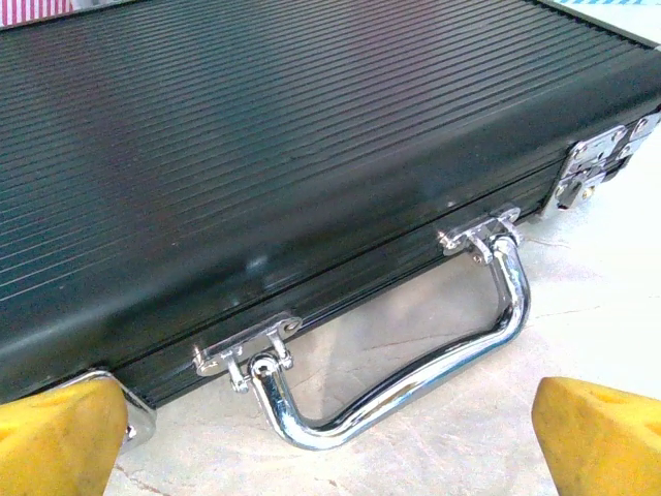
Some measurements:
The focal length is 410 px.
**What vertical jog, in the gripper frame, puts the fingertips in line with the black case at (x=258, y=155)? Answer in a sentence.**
In the gripper's frame, the black case at (x=258, y=155) sits relative to its pointing line, up or down, at 4.2 centimetres up.

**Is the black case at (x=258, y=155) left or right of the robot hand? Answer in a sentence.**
Aligning the TCP with the black case at (x=258, y=155) requires a shift to the left.

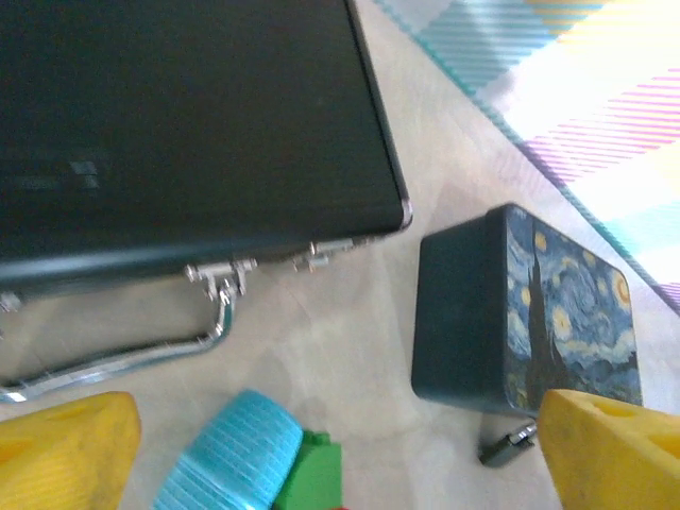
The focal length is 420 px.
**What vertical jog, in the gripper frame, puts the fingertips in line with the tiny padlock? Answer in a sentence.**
In the gripper's frame, the tiny padlock sits relative to its pointing line, up or down, at 17.2 centimetres down.

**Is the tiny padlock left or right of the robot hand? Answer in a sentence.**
Aligning the TCP with the tiny padlock requires a shift to the right.

